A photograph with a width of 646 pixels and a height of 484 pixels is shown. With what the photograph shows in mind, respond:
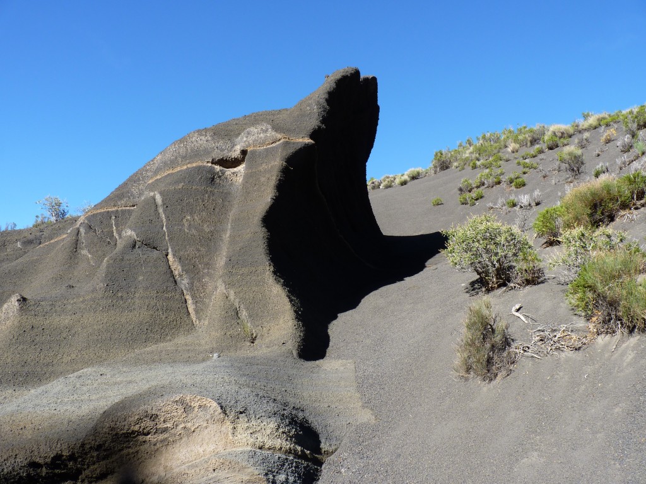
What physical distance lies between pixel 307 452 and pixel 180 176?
7.47m

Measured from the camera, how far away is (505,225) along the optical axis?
33.4 feet

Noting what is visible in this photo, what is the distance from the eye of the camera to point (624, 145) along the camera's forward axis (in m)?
19.2

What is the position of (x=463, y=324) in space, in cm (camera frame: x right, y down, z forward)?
(218, 129, 805)

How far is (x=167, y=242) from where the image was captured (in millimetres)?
10695

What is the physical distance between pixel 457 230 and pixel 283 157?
13.4ft

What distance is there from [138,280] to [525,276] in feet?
23.2

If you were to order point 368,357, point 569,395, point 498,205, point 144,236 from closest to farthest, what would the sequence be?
point 569,395 < point 368,357 < point 144,236 < point 498,205

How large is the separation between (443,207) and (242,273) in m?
17.0

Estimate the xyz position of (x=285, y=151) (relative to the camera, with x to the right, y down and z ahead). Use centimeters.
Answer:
(-83, -201, 1148)

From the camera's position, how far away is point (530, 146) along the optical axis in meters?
29.8

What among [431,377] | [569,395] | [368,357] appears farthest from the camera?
[368,357]

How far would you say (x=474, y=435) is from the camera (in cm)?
562

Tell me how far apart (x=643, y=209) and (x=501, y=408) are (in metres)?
7.35

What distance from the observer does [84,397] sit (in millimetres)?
6910

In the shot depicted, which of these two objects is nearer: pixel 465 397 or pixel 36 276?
pixel 465 397

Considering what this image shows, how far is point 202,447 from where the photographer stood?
230 inches

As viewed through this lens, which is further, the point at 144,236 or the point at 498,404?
the point at 144,236

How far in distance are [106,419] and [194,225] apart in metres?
5.53

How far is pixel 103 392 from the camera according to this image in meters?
7.08

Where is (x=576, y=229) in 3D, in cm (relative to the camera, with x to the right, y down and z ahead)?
(397, -19, 811)

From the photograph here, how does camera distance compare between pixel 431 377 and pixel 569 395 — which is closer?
pixel 569 395

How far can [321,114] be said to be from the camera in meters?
12.4
